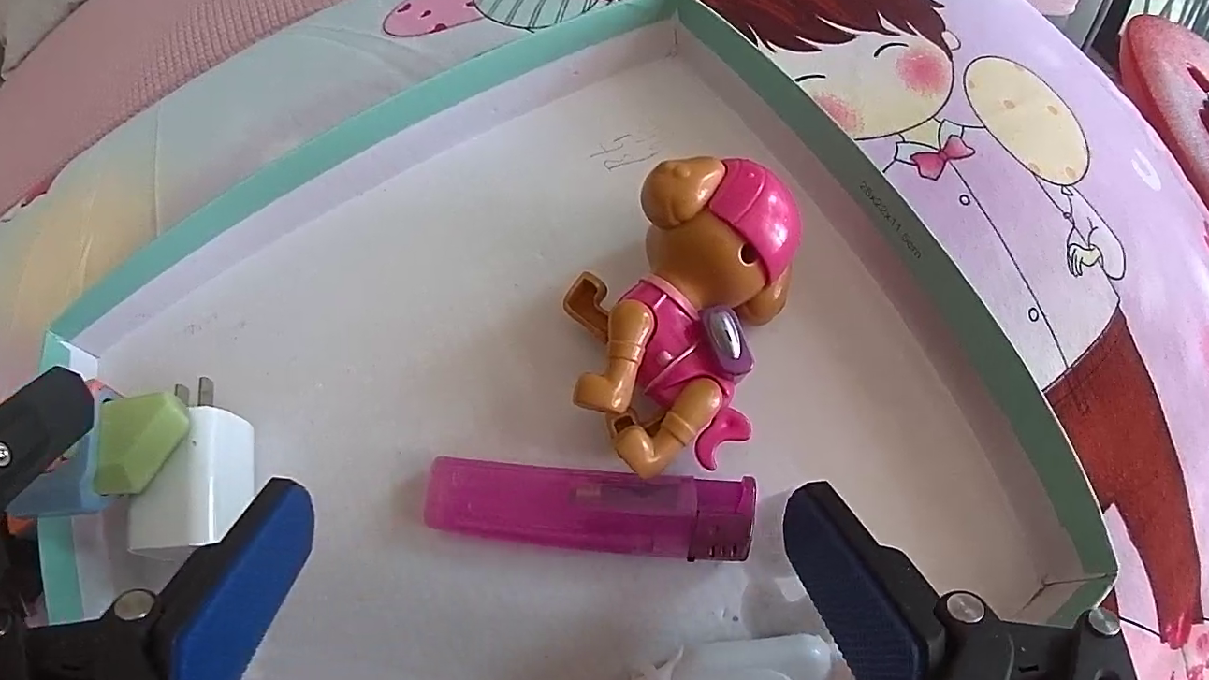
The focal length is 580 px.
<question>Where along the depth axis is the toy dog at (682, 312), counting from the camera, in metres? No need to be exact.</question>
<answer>0.13</answer>
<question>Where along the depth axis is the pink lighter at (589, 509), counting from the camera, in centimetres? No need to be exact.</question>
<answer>13</answer>
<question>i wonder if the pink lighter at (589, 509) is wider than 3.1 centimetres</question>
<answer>No.</answer>
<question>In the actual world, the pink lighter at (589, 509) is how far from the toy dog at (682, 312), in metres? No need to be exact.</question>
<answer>0.05</answer>
